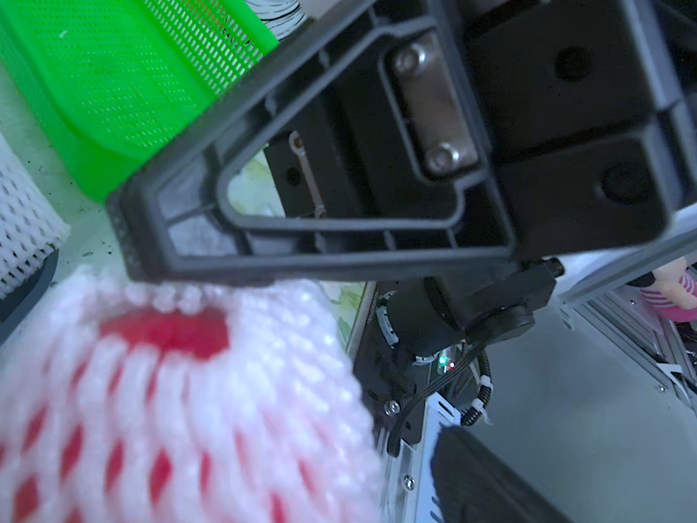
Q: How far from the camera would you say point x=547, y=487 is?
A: ~496 millimetres.
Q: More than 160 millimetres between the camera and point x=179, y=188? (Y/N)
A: N.
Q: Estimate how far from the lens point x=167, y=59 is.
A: ~448 millimetres.
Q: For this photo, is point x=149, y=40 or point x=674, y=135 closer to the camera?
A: Point x=674, y=135.
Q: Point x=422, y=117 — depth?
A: ~109 millimetres.
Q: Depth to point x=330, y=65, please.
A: ~89 millimetres.
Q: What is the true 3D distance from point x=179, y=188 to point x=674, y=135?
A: ~102 millimetres.
